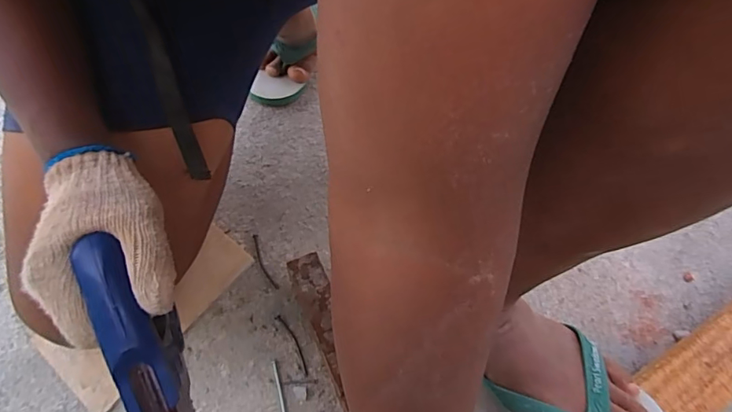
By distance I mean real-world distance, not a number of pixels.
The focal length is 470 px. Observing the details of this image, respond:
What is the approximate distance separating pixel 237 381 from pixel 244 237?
6.60 inches

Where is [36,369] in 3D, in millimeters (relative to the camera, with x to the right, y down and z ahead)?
(-360, 179, 511)

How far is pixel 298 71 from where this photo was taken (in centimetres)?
67.4

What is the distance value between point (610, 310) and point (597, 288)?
28 mm

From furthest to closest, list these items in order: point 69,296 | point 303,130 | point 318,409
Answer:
point 303,130 > point 318,409 > point 69,296

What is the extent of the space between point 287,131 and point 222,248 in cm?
18.8

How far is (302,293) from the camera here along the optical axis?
1.847 feet

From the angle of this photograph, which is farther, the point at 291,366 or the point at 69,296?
the point at 291,366

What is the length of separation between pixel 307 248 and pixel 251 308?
0.099 metres

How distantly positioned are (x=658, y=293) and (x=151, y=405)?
0.541 m

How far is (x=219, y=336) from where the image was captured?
1.740ft

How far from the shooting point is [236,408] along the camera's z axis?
50.0 centimetres

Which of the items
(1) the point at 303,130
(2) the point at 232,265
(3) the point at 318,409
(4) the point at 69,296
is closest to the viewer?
(4) the point at 69,296

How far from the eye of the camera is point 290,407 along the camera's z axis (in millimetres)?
503

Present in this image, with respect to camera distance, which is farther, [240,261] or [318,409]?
[240,261]

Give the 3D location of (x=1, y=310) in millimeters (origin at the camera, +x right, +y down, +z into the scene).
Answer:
(-429, 123, 550)

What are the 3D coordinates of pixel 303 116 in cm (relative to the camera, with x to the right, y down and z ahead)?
(-8.9, -12.7, 66.6)

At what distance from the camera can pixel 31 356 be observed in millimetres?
520

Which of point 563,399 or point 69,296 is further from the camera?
point 563,399

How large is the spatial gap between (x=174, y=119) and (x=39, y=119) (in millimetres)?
93

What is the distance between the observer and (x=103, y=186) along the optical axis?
30.0cm

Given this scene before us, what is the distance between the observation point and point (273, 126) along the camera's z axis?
0.655m

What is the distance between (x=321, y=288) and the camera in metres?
0.568
